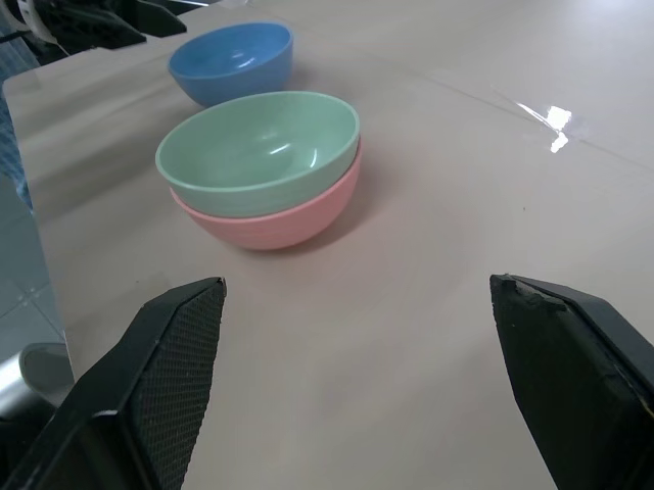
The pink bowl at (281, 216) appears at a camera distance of 0.23 m.
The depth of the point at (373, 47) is 0.46 m.
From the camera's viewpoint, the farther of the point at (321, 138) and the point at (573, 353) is the point at (321, 138).
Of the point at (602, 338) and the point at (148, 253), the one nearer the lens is the point at (602, 338).
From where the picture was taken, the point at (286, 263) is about 0.26 m away.
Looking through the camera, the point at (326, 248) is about 0.26 m away.
